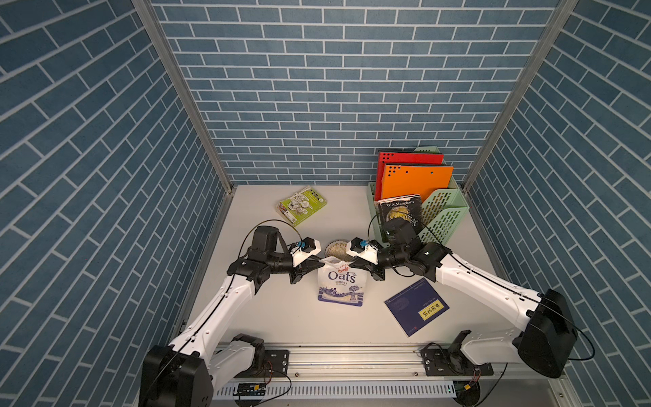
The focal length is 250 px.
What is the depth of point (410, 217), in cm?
92.1
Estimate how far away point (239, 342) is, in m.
0.65
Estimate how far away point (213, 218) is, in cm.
114.5
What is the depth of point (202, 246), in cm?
105.4
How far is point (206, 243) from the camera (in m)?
1.07
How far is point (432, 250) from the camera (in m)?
0.59
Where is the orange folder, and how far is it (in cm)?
(397, 180), 90.4 cm
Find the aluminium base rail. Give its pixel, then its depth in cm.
(310, 364), 76.4 cm
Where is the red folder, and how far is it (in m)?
(385, 158), 0.936 m
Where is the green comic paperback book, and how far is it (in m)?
(295, 208), 1.106 m
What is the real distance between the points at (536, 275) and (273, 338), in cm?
89.7
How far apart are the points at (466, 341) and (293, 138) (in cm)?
92.2
